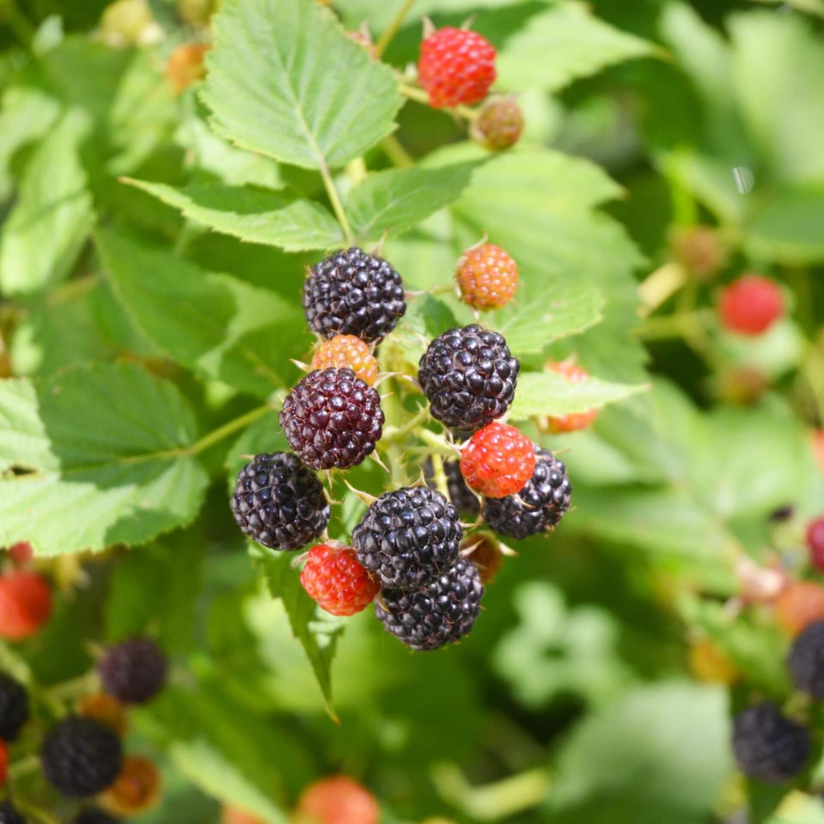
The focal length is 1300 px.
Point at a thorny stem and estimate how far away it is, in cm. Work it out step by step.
Location: (336, 203)
Endpoints: (322, 165), (351, 244)
Size in pixels = √((351 − 322)² + (244 − 165)²) = 84 px
Physical size ≈ 1.1 cm
Depth = focal length × physical size ÷ size in pixels = 1300 × 1.1 ÷ 84 = 17.0 cm
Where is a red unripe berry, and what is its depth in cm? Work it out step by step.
Location: (455, 67)
Endpoints: (443, 107), (467, 31)
Size in pixels = √((467 − 443)² + (107 − 31)²) = 80 px
Physical size ≈ 1.1 cm
Depth = focal length × physical size ÷ size in pixels = 1300 × 1.1 ÷ 80 = 17.9 cm
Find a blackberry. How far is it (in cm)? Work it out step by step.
Location: (409, 536)
Endpoints: (358, 558), (457, 515)
Size in pixels = √((457 − 358)² + (558 − 515)²) = 108 px
Physical size ≈ 1.2 cm
Depth = focal length × physical size ÷ size in pixels = 1300 × 1.2 ÷ 108 = 14.4 cm
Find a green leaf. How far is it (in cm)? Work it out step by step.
Location: (253, 214)
Endpoints: (126, 181), (342, 234)
Size in pixels = √((342 − 126)² + (234 − 181)²) = 222 px
Physical size ≈ 2.7 cm
Depth = focal length × physical size ÷ size in pixels = 1300 × 2.7 ÷ 222 = 15.8 cm
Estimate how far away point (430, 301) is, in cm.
16.3
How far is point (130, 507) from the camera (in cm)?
17.1
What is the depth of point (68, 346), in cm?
21.5
